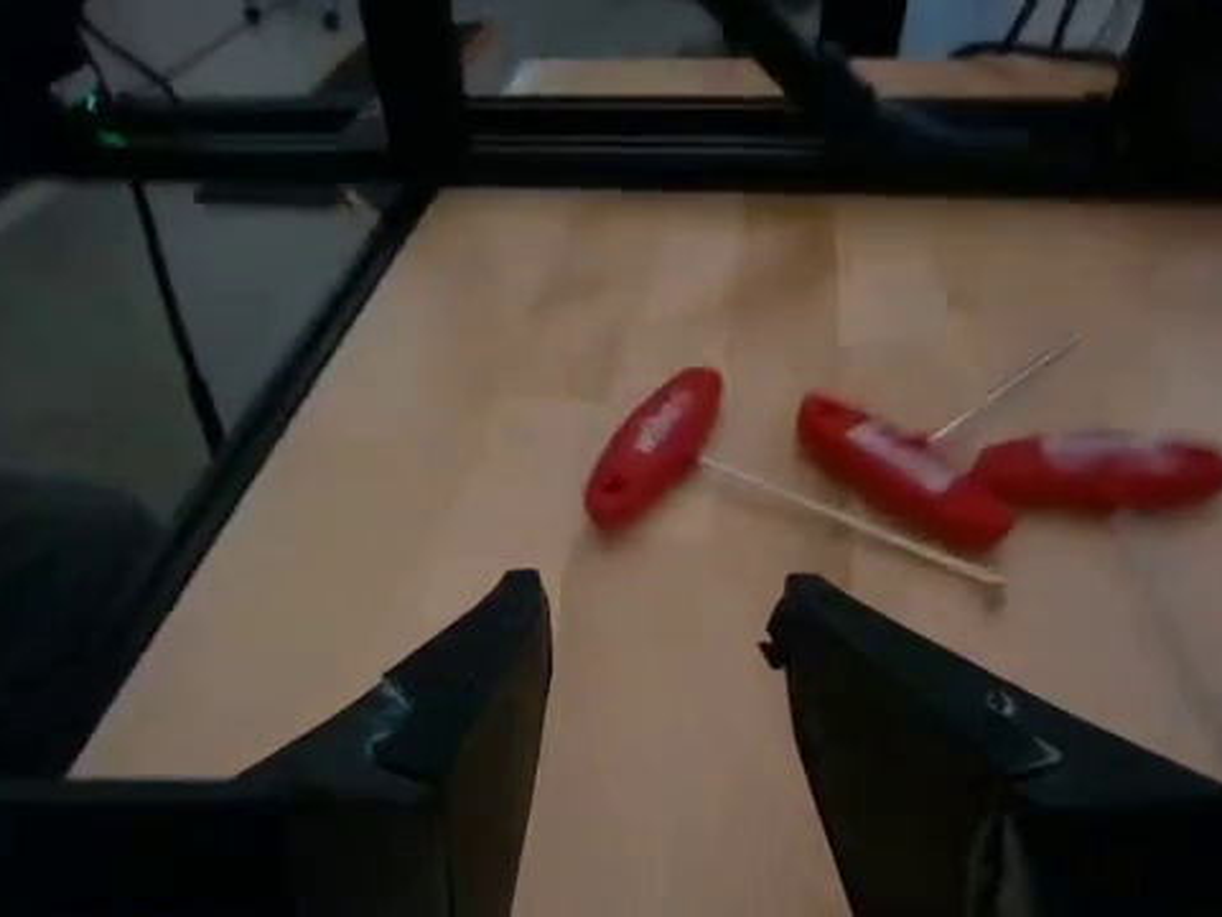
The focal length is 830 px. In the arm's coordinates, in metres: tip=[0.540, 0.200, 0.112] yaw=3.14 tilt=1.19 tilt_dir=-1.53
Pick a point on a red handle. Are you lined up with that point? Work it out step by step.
Red handle: at (871, 457)
Spot straight below the gripper: (683, 915)
Error right in the image ≈ 0.070 m
Error up in the image ≈ 0.127 m
Image right, in the arm's axes = (cos(yaw), sin(yaw)) = (cos(3.14), sin(3.14)) = (-1.000, 0.002)
Image up, in the arm's axes = (-sin(yaw), cos(yaw)) = (-0.002, -1.000)
Move = error right × image right + error up × image up = 0.070 × (-1.000, 0.002) + 0.127 × (-0.002, -1.000) = (-0.070, -0.127) m
New position = tip + move = (0.540, 0.200) + (-0.070, -0.127) = (0.470, 0.073) m
Distance to move = √((-0.070)² + (-0.127)²) = 0.145 m
Lined up (within 0.02 m)? 0.145 ≥ 0.02, so no
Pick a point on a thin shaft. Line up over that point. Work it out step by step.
Thin shaft: at (973, 571)
Spot straight below the gripper: (683, 915)
Error right in the image ≈ 0.093 m
Error up in the image ≈ 0.090 m
Image right, in the arm's axes = (cos(yaw), sin(yaw)) = (cos(3.14), sin(3.14)) = (-1.000, 0.002)
Image up, in the arm's axes = (-sin(yaw), cos(yaw)) = (-0.002, -1.000)
Move = error right × image right + error up × image up = 0.093 × (-1.000, 0.002) + 0.090 × (-0.002, -1.000) = (-0.093, -0.090) m
New position = tip + move = (0.540, 0.200) + (-0.093, -0.090) = (0.447, 0.110) m
Distance to move = √((-0.093)² + (-0.090)²) = 0.129 m
Lined up to begin with (within 0.02 m)? 0.129 ≥ 0.02, so no
